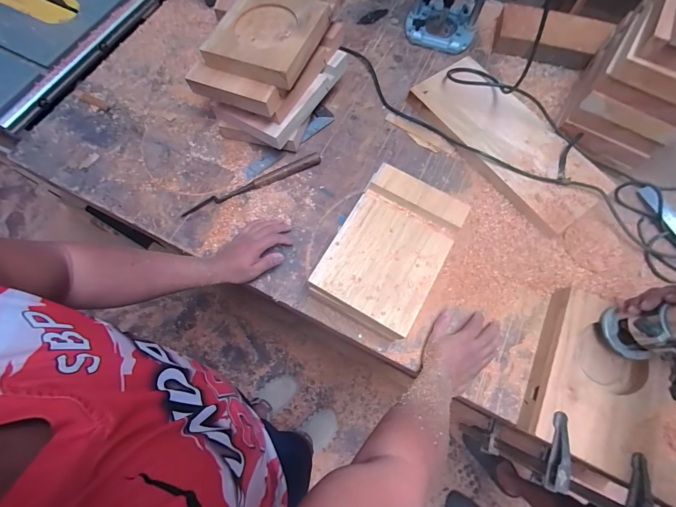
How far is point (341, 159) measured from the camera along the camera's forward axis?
70.3 centimetres

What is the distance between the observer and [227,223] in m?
0.636

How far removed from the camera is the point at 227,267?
559 mm

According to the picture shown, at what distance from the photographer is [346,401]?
1.310 meters

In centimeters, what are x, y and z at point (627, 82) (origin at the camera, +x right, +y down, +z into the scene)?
(50.0, -29.6, 55.5)

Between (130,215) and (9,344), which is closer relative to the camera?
(9,344)

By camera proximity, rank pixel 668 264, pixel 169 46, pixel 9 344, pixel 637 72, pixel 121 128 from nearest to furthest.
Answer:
pixel 9 344
pixel 637 72
pixel 668 264
pixel 121 128
pixel 169 46

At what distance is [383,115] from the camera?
29.06 inches

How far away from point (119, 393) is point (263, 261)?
1.135 feet

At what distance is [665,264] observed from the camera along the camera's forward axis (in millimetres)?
614

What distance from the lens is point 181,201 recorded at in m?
0.654

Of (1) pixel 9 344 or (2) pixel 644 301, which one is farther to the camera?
(2) pixel 644 301

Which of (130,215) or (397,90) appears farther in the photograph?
(397,90)

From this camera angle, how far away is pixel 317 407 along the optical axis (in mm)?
1295

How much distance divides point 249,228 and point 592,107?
0.692m

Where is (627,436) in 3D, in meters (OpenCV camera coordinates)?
(0.436, 0.276, 0.484)

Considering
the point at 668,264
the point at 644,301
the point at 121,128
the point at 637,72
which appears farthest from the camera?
the point at 121,128

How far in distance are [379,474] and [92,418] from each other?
227 mm

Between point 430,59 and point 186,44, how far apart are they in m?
0.598

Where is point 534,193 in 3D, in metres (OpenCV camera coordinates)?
(0.393, -0.119, 0.643)

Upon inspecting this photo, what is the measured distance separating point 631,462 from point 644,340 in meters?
0.180

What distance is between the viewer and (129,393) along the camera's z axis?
24.2 cm

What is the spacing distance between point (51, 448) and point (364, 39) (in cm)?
93.8
